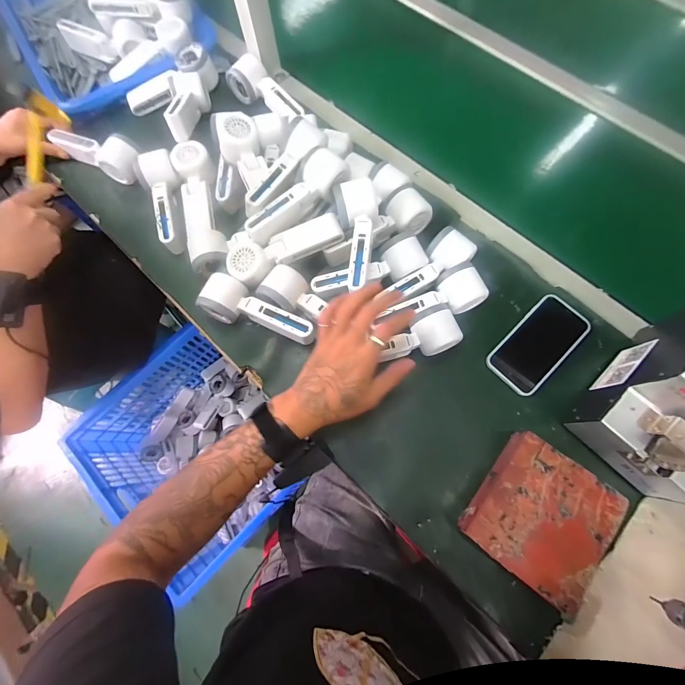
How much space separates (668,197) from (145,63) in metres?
1.015

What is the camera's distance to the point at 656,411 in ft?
1.222

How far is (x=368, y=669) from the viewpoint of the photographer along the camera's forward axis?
0.888 ft

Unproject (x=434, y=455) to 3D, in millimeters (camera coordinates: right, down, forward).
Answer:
(120, 148, 445)

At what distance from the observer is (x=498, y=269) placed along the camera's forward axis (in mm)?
500

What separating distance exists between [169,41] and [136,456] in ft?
3.074

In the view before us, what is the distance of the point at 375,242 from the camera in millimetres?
506

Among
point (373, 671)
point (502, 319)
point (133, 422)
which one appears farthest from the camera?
point (133, 422)

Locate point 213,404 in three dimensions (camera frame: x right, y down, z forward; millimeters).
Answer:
(-369, 178, 981)

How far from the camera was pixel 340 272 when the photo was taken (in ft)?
1.534

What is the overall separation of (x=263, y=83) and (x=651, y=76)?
95.0 cm

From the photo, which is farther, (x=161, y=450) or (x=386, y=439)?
(x=161, y=450)

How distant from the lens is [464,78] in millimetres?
679

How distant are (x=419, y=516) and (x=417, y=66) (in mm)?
840

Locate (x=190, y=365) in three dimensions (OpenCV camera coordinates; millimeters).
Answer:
(-421, 64, 947)

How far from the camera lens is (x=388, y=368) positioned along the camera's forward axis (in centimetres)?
39.2

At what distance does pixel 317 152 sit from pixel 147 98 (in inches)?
14.74

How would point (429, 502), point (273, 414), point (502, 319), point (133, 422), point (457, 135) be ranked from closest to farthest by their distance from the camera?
1. point (273, 414)
2. point (429, 502)
3. point (502, 319)
4. point (457, 135)
5. point (133, 422)

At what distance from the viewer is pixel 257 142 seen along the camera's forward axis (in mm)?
513

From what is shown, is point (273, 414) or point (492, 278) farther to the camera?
point (492, 278)

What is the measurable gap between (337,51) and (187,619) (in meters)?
1.436

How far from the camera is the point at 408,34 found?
2.251 ft

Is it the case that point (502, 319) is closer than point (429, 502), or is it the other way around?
point (429, 502)
